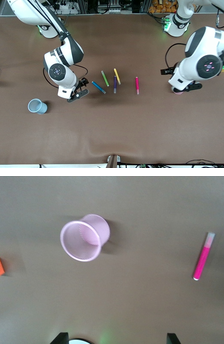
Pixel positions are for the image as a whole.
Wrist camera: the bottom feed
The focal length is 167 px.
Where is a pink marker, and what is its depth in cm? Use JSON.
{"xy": [203, 256], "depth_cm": 42.5}
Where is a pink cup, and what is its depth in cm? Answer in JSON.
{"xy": [85, 237], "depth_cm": 44.6}
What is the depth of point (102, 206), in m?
0.40
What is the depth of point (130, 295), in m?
0.53
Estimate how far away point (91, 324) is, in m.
0.63
